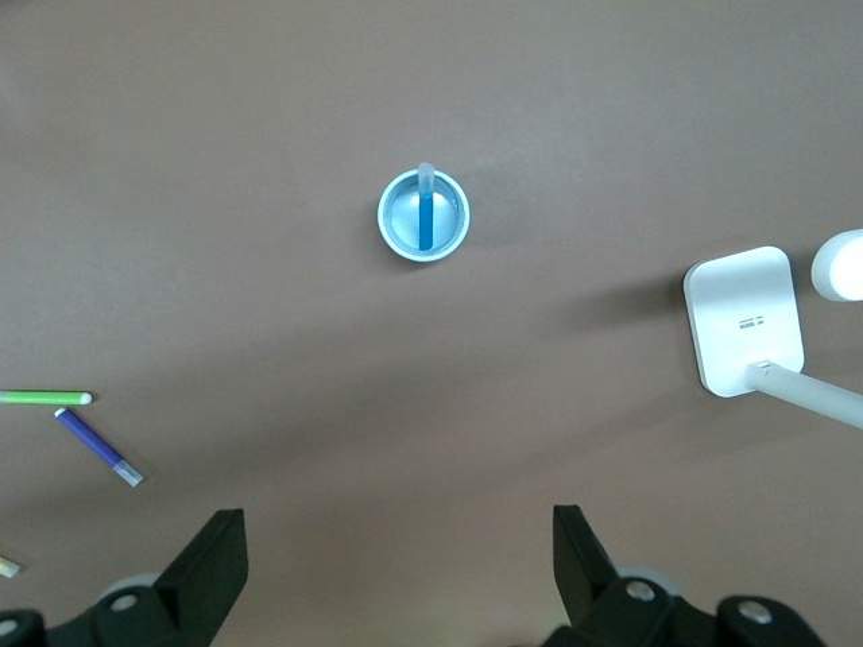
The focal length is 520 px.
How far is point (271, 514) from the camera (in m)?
0.673
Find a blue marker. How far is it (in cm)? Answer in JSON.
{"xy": [73, 423], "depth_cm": 64.3}
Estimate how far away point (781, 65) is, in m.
0.572
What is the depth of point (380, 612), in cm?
69.6
